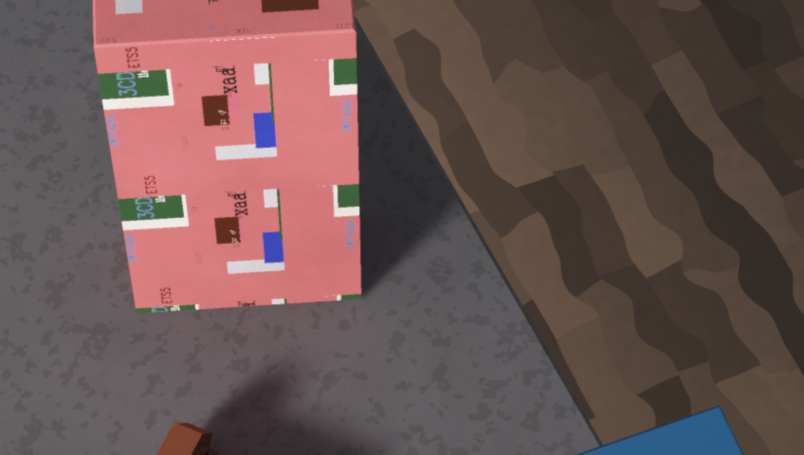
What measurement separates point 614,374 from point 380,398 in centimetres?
86.4

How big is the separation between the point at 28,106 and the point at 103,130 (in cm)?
3.2

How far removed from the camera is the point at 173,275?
1.051m

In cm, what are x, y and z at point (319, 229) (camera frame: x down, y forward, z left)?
(0.1, 103.1, 3.0)

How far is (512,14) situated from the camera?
205.6 cm

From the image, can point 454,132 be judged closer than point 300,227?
No

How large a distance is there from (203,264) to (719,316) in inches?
36.63

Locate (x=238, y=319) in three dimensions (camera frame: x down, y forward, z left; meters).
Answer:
(0.035, 1.073, 0.062)

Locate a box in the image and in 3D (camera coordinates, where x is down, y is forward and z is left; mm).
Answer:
(233,149), at (-27, 980, 58)

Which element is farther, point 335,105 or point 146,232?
point 146,232

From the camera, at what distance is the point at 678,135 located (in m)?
2.004

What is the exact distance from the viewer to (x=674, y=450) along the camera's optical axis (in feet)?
2.313

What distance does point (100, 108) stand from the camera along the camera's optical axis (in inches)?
44.15

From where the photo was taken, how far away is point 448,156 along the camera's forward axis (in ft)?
6.542

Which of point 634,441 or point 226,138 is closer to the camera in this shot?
point 634,441

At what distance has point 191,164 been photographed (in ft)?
3.236

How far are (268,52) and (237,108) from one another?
34 mm

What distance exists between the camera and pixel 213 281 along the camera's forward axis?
1057 mm
